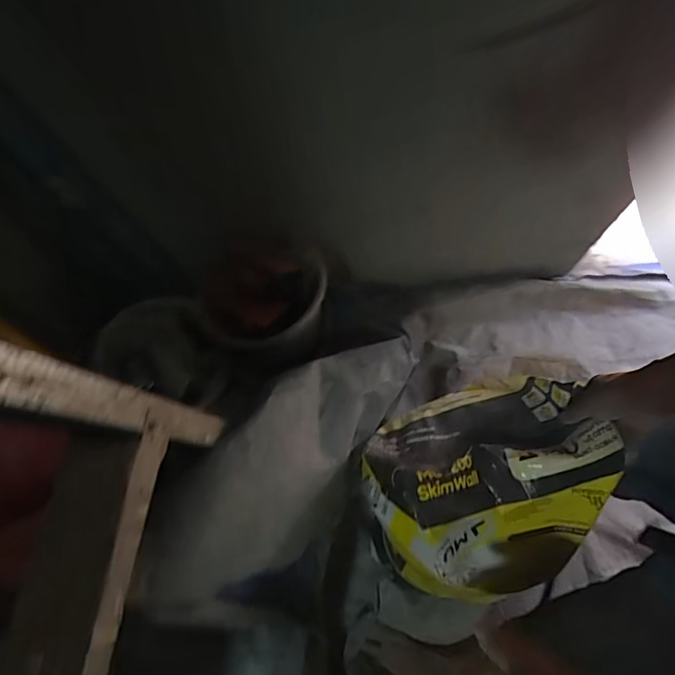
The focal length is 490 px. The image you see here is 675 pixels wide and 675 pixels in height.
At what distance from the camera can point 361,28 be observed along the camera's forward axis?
432 mm

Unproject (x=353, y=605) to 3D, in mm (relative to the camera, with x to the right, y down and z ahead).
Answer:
(34, 540, 999)

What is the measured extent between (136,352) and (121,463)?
56.5cm

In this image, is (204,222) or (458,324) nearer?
(204,222)

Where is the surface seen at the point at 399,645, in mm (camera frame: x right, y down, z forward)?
(117, 582, 936)

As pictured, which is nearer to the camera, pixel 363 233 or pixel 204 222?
pixel 204 222

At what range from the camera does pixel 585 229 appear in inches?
40.22

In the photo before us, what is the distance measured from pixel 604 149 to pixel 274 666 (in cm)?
96.0

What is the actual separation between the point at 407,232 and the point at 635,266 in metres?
0.682

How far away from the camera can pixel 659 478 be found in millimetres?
590

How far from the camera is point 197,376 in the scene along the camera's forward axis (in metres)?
1.019

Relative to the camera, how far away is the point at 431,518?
1.866 ft

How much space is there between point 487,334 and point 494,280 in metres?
0.132

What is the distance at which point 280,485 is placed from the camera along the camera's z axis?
0.570 meters

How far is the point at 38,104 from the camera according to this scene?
63.5 cm

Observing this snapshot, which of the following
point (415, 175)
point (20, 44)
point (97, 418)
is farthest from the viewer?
point (415, 175)

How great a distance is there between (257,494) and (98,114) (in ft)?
1.758

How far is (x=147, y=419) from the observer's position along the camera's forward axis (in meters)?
0.439

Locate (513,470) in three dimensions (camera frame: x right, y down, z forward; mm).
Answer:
(219, 163, 600)

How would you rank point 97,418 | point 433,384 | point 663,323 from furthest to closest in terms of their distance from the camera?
point 663,323, point 433,384, point 97,418

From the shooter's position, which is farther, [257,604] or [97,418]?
[257,604]

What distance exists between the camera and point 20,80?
23.58 inches

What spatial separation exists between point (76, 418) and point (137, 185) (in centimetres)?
52.5
